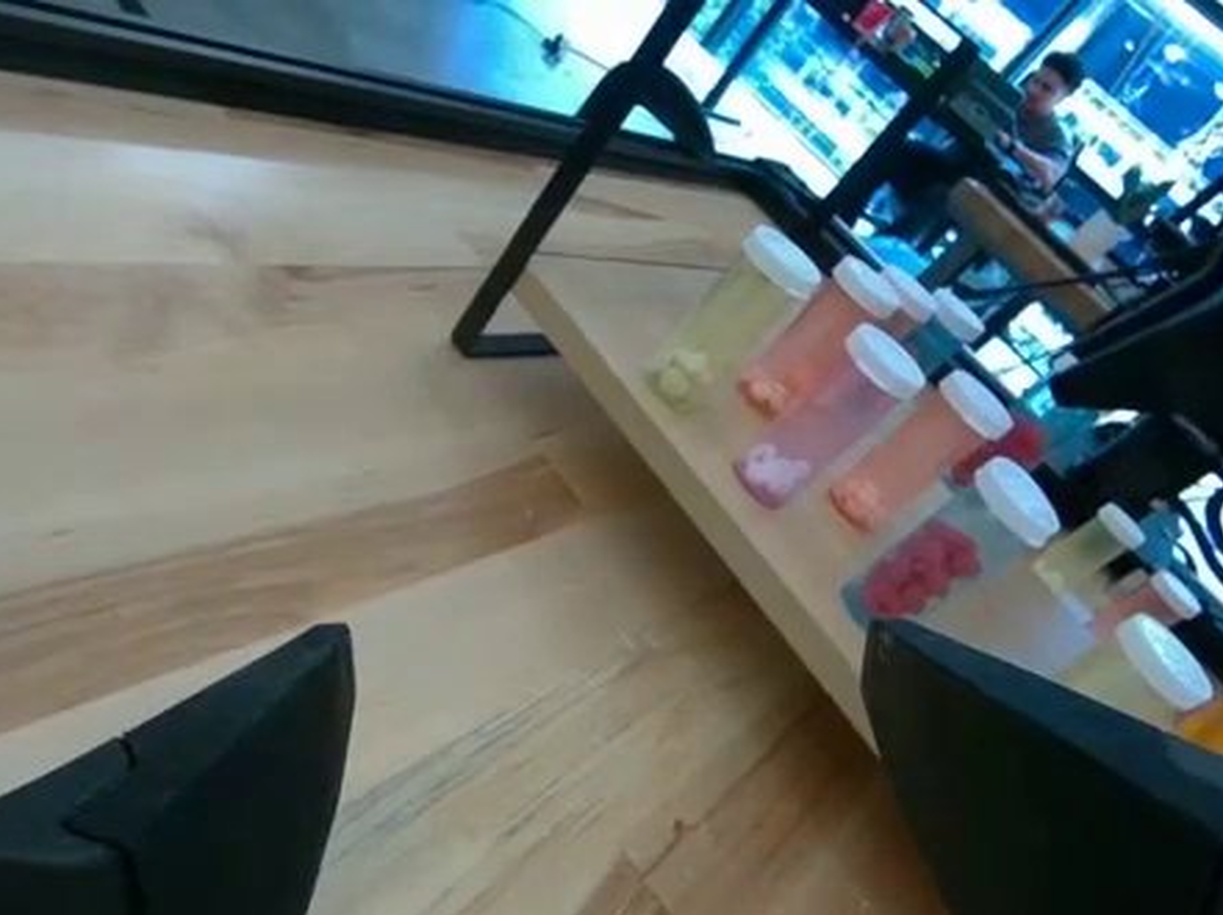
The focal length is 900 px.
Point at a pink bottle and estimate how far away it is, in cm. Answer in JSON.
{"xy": [872, 384], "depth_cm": 26.9}
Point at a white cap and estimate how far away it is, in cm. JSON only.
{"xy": [1021, 508], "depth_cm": 24.9}
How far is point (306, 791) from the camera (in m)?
0.09
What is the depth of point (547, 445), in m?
0.33
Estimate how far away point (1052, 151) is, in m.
3.22
